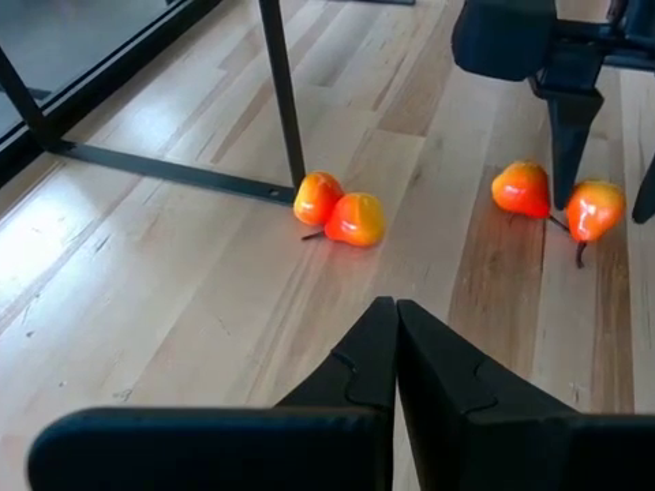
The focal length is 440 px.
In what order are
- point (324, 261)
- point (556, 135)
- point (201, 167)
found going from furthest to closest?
point (201, 167), point (324, 261), point (556, 135)

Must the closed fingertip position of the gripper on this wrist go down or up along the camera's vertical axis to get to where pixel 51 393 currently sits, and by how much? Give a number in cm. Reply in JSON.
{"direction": "down", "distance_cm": 5.2}

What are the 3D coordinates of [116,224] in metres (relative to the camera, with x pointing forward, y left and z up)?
(0.290, 0.134, 0.013)

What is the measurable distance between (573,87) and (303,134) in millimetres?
189

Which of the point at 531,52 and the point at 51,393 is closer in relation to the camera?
the point at 531,52

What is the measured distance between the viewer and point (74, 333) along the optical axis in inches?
9.45

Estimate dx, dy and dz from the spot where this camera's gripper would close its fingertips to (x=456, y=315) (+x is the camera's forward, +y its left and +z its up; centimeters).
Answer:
(11.4, -5.0, -1.6)

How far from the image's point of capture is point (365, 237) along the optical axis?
0.796ft

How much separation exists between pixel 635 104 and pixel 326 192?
0.831 feet

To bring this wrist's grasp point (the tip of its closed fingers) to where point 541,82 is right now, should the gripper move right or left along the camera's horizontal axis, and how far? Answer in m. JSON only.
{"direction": "right", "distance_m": 0.083}

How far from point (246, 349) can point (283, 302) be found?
3.2 cm

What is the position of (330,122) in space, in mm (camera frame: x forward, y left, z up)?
(338, -3, 94)

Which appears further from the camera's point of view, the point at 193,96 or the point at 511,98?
the point at 193,96

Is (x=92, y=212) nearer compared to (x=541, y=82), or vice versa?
(x=541, y=82)

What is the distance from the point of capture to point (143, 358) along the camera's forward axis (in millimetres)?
226

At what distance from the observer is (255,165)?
0.31 m

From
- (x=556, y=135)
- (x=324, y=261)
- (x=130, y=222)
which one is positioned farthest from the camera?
(x=130, y=222)

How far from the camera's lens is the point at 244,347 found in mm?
224

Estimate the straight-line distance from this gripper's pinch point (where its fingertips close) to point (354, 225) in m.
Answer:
0.14

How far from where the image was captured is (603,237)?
0.24 metres

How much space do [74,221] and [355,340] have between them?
27.5 cm

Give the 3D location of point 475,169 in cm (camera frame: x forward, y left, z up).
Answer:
(29.0, -9.9, 5.1)

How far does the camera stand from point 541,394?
0.06 m

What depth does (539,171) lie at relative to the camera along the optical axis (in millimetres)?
245

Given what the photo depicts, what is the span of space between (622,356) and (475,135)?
17.7 cm

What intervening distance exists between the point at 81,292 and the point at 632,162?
1.154 ft

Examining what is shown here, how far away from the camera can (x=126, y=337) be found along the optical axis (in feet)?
0.77
